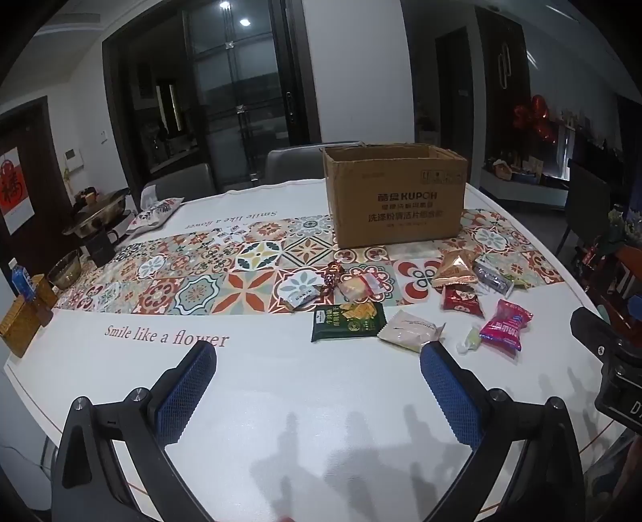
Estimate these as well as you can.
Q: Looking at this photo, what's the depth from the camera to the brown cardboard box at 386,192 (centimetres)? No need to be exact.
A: 36
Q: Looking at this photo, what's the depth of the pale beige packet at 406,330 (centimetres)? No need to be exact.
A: 26
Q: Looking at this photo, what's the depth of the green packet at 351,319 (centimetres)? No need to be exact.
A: 29
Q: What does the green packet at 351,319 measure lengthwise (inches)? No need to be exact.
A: 3
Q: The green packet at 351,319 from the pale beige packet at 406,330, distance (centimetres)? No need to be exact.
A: 7
